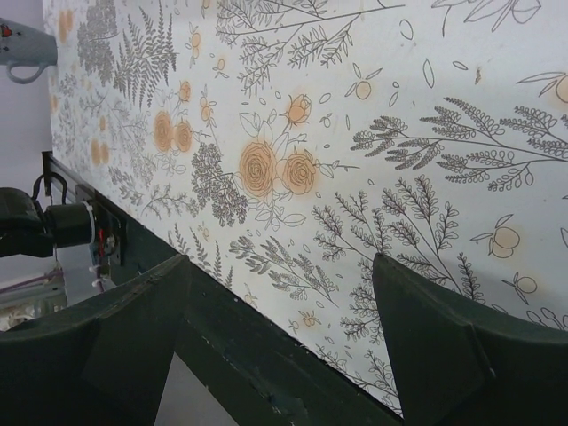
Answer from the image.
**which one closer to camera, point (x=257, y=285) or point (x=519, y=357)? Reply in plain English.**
Point (x=519, y=357), it seems.

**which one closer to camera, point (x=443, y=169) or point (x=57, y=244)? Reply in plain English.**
Point (x=443, y=169), it seems.

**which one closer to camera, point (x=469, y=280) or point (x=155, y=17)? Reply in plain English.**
Point (x=469, y=280), it seems.

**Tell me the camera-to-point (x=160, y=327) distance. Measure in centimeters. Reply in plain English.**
11.3 cm.

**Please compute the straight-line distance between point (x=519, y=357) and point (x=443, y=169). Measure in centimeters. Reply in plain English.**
Estimated: 11.8 cm.

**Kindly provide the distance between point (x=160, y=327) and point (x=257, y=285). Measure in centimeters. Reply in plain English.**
About 15.7 cm.

